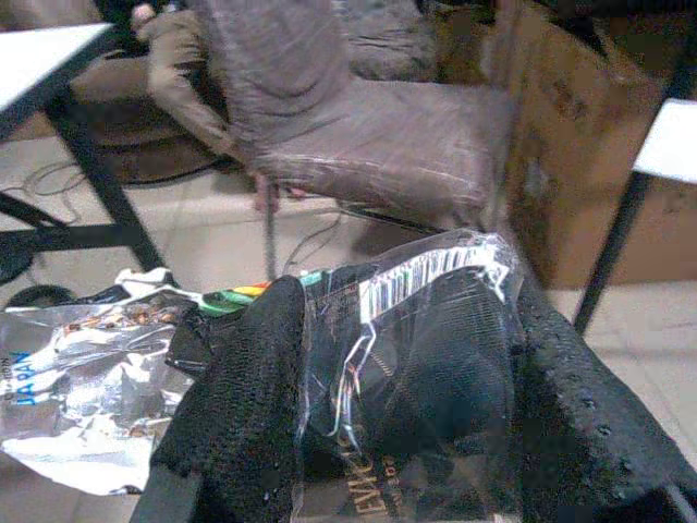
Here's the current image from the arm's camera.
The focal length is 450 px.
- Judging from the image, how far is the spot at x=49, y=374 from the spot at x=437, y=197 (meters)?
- About 0.65 m
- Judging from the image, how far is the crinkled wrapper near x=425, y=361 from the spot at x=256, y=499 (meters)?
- About 0.03 m
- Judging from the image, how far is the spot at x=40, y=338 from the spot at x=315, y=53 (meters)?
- About 0.92 m
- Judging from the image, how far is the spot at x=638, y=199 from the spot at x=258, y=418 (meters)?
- About 0.78 m
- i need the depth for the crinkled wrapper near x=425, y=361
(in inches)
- About 3 in
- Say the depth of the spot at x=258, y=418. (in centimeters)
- About 6 cm
